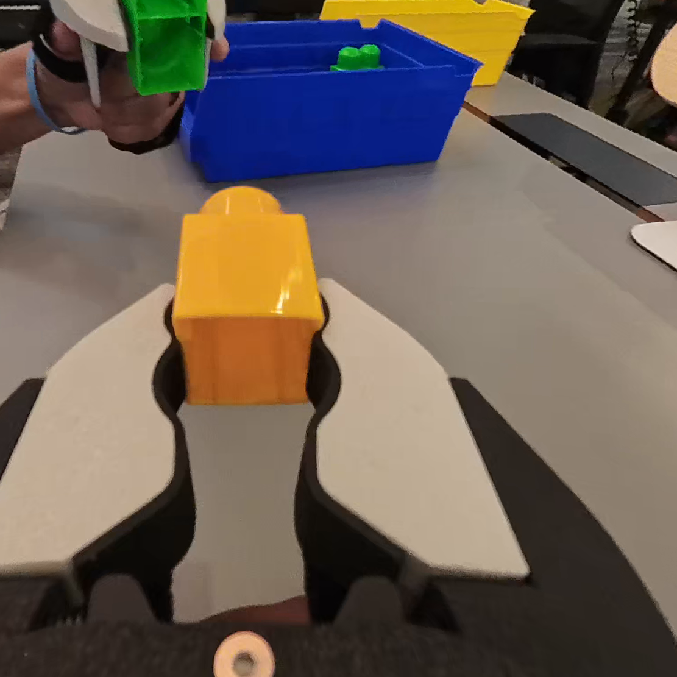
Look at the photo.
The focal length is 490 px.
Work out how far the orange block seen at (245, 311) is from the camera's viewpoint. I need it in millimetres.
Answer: 100 millimeters.
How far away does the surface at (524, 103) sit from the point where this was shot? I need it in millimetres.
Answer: 765 millimeters.
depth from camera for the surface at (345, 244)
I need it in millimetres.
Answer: 422 millimeters.
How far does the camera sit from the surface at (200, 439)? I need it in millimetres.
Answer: 259 millimeters.
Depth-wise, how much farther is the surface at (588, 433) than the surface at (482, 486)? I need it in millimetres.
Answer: 232 millimeters.
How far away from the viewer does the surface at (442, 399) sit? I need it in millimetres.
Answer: 93 millimeters.
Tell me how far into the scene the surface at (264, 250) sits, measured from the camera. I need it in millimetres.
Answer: 114 millimeters.
